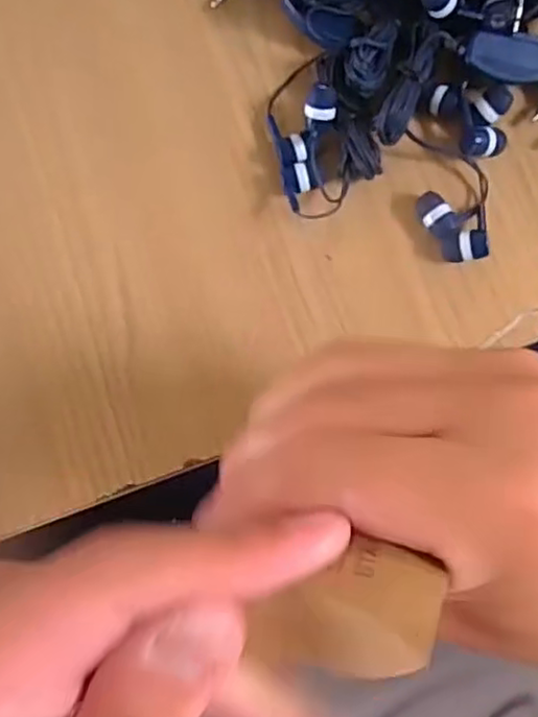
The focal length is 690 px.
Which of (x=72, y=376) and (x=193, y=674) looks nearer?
(x=193, y=674)

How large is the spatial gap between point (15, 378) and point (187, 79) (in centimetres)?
14.3

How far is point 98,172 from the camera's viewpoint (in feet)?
0.940

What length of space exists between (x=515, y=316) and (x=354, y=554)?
0.516 feet

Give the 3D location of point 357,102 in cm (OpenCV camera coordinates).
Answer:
(3.6, -10.2, 26.7)

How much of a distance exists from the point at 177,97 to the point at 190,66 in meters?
0.015

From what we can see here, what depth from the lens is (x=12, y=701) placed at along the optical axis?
0.132 m

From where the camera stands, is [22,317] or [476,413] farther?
[22,317]

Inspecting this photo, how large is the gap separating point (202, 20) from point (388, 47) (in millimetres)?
84

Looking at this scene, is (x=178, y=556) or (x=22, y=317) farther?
(x=22, y=317)

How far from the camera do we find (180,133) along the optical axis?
28.5 centimetres

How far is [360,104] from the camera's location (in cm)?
26.7

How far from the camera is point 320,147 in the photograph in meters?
0.276

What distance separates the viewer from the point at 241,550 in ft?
0.449

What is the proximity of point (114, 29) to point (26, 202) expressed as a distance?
0.278 ft

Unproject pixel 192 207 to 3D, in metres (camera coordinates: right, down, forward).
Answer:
(-0.031, -0.063, 0.281)

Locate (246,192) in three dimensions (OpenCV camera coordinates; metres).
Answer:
(-0.009, -0.069, 0.280)

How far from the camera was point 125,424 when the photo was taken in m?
0.274

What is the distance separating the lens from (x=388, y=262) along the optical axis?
0.895 ft

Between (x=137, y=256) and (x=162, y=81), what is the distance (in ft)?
0.251

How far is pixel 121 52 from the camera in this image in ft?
0.961
